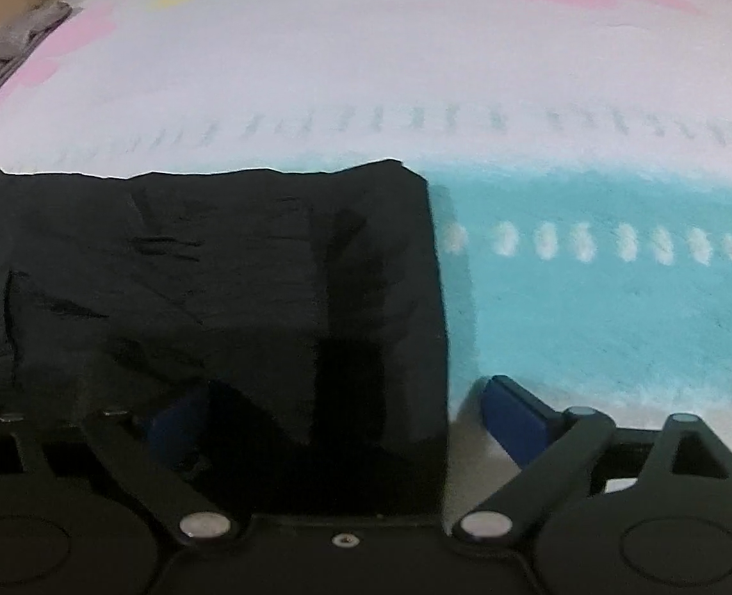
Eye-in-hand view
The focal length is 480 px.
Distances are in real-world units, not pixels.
The estimated distance from the spot at x=620, y=153 to the spot at x=380, y=549 is 194 mm.
From the viewpoint of this photo, the spot at x=365, y=239 is 166 mm away.
The camera is separated from the spot at x=620, y=153 by 184 mm.
Of the spot at x=12, y=78 and the spot at x=380, y=549, nearest the camera position is the spot at x=380, y=549.
The camera's distance to the spot at x=371, y=317 comes out to 152 mm.
The spot at x=625, y=183 appears at a camera distance of 175 mm.
The camera sees the spot at x=238, y=41 at a depth of 320 mm.
